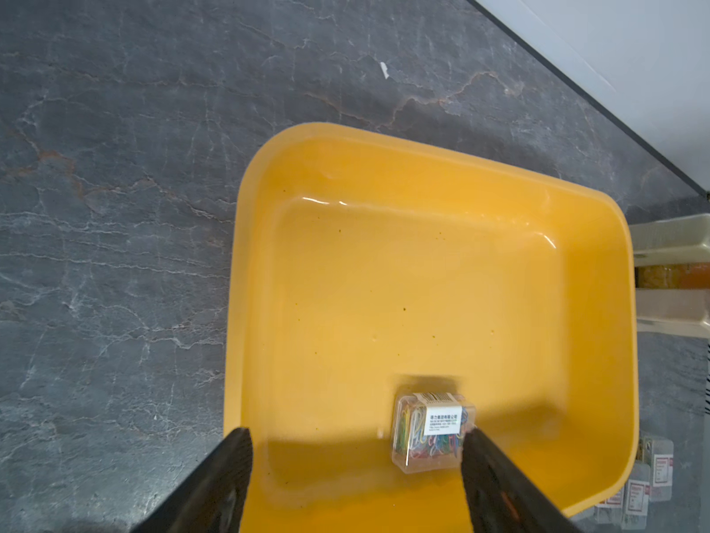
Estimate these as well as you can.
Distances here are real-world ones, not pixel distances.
The distance separating the spot at (x=590, y=210) and the spot at (x=201, y=300) is roughly 342 mm.
The estimated depth of the spot at (x=71, y=184) from the camera is 180 mm.
The picture puts the spot at (x=187, y=316) at a depth of 199 mm.
Measured from the camera, the spot at (x=201, y=300) is 203 mm away.
